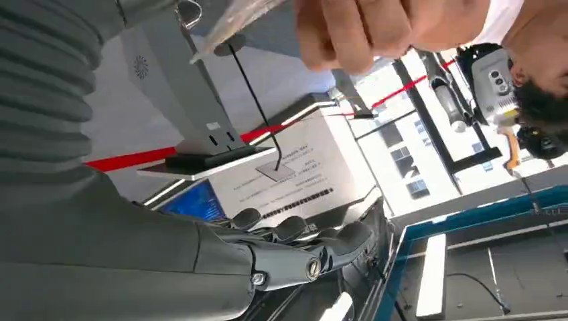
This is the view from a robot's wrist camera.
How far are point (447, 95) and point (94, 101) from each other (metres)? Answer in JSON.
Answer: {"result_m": 2.53}
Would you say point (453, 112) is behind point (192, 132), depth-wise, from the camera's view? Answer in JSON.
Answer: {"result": true}
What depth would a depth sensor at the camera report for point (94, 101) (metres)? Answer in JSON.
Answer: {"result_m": 2.26}
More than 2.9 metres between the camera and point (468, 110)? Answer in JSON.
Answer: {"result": false}
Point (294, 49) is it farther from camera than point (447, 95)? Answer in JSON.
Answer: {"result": true}
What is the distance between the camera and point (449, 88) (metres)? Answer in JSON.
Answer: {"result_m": 1.70}
